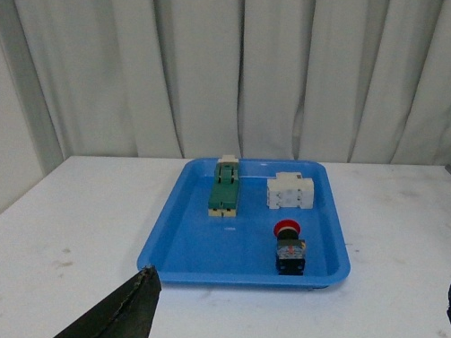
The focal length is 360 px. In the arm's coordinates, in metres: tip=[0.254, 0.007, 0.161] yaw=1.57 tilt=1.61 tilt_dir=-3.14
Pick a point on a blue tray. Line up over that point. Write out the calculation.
Blue tray: at (195, 246)
Going straight down, the gripper lands: below the image
Offset right in the image ≈ -0.104 m
Offset up in the image ≈ 0.342 m
Image right, in the arm's axes = (cos(yaw), sin(yaw)) = (cos(1.57), sin(1.57)) = (0.001, 1.000)
Image up, in the arm's axes = (-sin(yaw), cos(yaw)) = (-1.000, 0.001)
Move = offset right × image right + offset up × image up = -0.104 × (0.001, 1.000) + 0.342 × (-1.000, 0.001) = (-0.342, -0.104) m
Goal = tip + move = (0.254, 0.007) + (-0.342, -0.104) = (-0.088, -0.097) m
Length of the move = √((-0.342)² + (-0.104)²) = 0.357 m
Lined up to begin with (within 0.02 m)? 0.357 ≥ 0.02, so no
